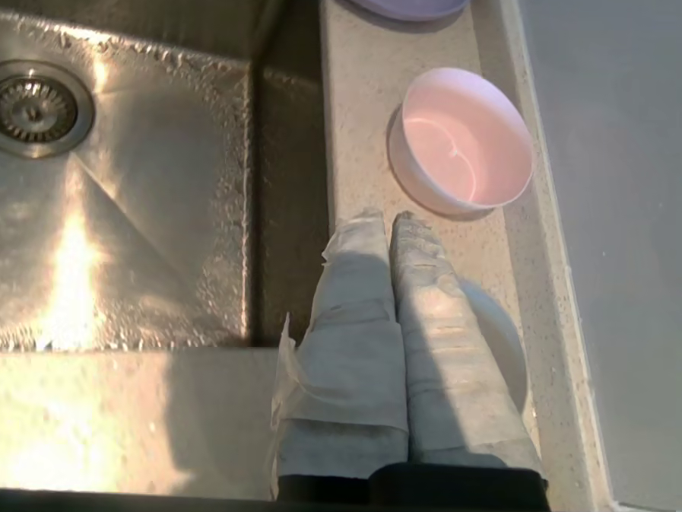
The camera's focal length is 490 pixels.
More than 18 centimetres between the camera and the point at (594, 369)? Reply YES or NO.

YES

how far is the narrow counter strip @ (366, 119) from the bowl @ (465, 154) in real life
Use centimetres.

around 9 centimetres

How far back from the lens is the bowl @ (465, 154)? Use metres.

around 0.42 metres

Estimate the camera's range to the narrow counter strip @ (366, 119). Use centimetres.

around 40 centimetres

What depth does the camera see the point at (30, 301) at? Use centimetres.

around 46 centimetres

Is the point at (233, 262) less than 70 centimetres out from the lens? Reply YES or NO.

YES

